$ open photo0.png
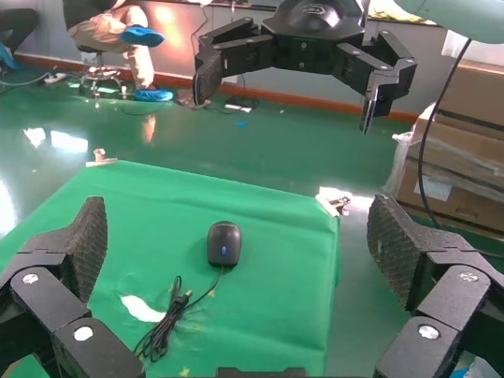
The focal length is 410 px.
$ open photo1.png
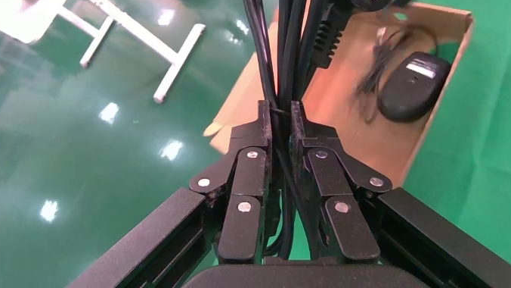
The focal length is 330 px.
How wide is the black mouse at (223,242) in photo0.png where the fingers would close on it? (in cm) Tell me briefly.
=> About 5.9 cm.
